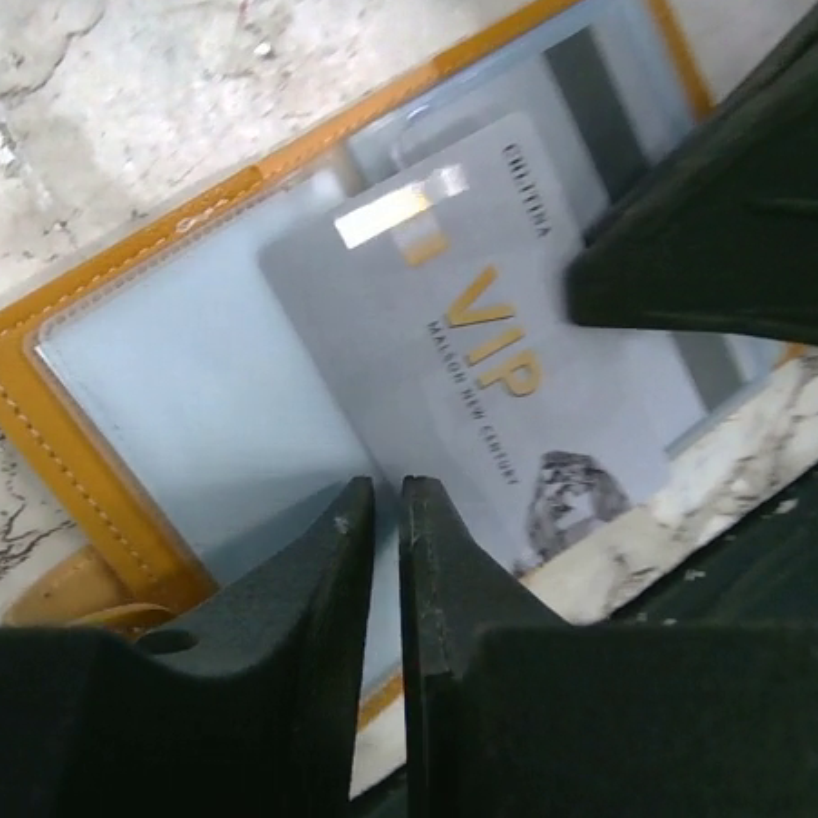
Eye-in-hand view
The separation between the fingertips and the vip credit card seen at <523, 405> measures 3 centimeters.
